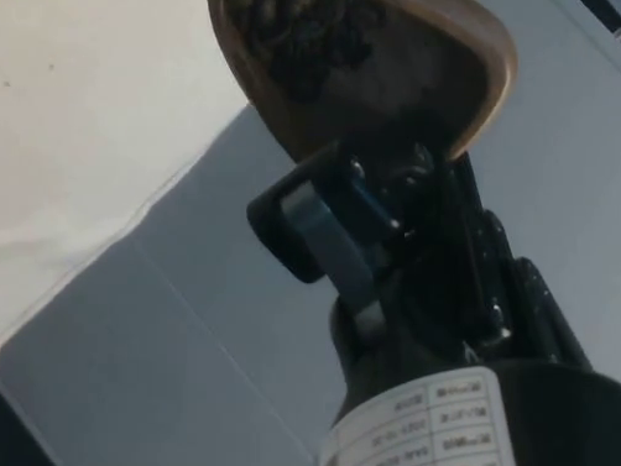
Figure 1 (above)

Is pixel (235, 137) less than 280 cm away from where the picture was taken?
yes
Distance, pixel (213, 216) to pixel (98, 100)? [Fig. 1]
about 82 cm
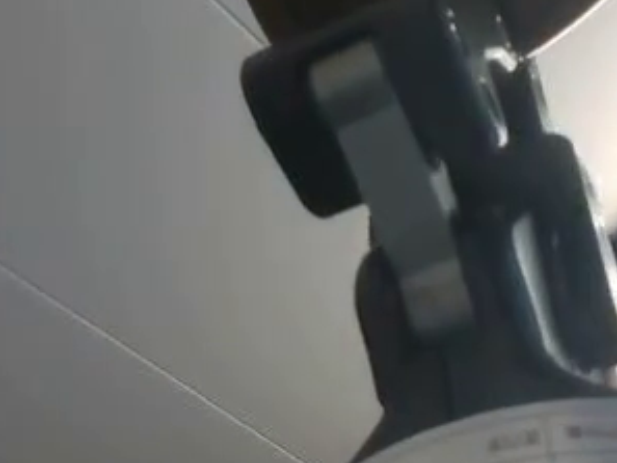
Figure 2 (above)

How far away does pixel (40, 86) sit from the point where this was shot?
about 129 cm
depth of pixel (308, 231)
about 148 cm
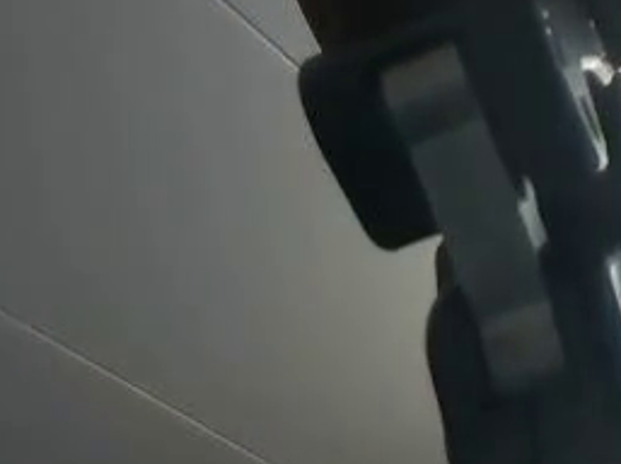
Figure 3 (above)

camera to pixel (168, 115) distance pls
about 139 cm
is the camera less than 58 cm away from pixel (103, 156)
no
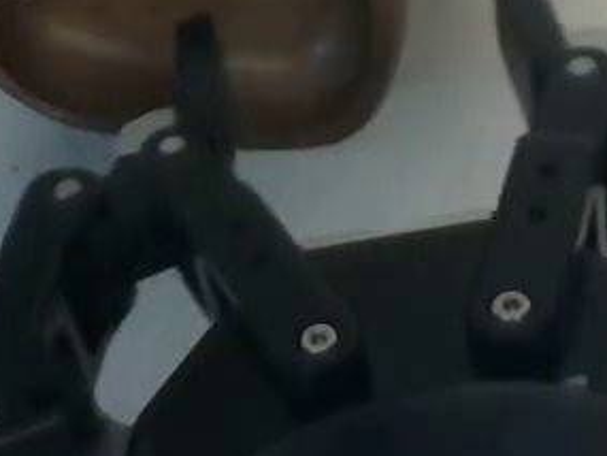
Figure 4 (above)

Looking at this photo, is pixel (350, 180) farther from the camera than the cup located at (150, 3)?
yes
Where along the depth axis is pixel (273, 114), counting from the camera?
about 31 cm
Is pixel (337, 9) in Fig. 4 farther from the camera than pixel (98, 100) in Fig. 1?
no
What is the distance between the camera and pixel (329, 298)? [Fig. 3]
about 158 cm
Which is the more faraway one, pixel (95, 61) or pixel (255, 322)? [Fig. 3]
pixel (255, 322)
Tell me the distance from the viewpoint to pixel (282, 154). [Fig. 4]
about 33 cm
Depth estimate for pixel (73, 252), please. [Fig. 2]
about 141 cm
